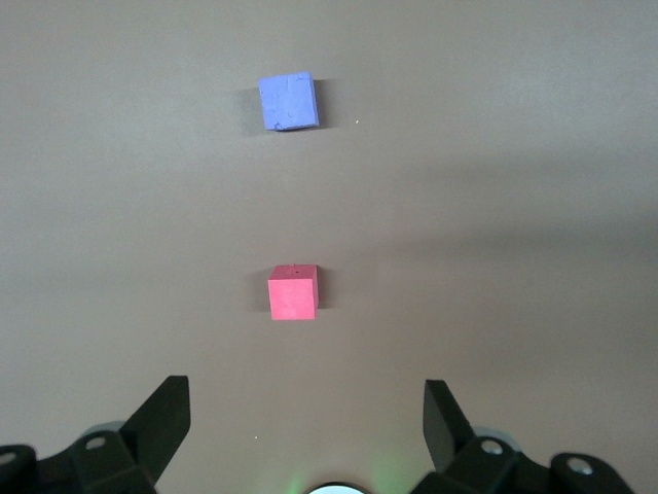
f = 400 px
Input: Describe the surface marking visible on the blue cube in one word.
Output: Creases
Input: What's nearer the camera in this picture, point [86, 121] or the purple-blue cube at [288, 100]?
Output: the purple-blue cube at [288, 100]
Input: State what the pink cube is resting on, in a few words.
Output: A plain grey surface
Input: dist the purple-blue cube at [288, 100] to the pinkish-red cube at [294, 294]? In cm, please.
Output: 25 cm
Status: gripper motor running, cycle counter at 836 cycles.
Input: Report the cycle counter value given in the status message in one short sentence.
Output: The cycle counter is at 836 cycles.
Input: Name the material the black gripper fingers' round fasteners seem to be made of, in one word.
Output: Metal
